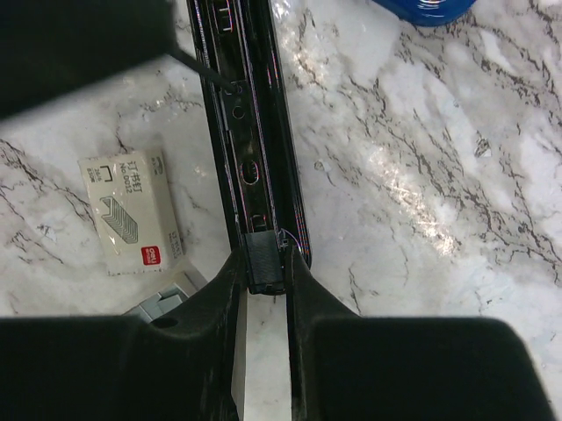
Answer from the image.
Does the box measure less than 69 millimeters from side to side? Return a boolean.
True
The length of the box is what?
52 millimeters.
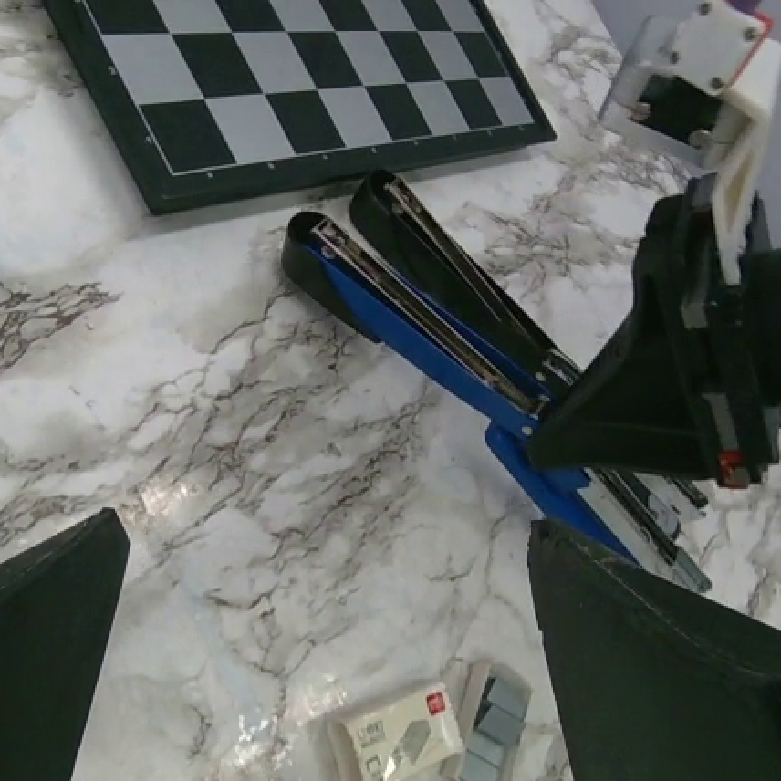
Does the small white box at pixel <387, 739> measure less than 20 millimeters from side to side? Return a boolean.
False
